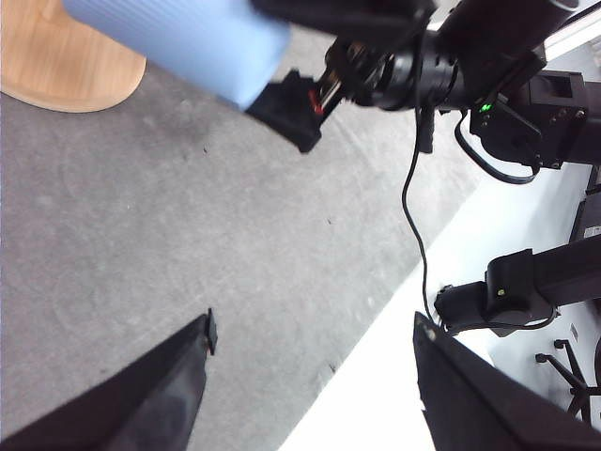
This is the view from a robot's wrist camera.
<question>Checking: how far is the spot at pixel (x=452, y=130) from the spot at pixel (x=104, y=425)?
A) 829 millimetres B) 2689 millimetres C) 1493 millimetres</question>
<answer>A) 829 millimetres</answer>
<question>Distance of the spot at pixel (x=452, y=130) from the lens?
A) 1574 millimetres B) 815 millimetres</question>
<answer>B) 815 millimetres</answer>
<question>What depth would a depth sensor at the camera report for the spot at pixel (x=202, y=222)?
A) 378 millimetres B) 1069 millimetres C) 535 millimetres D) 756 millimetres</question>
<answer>A) 378 millimetres</answer>
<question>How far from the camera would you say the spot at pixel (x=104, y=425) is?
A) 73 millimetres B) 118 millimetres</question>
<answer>A) 73 millimetres</answer>
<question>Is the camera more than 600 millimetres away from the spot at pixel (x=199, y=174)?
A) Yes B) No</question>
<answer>B) No</answer>
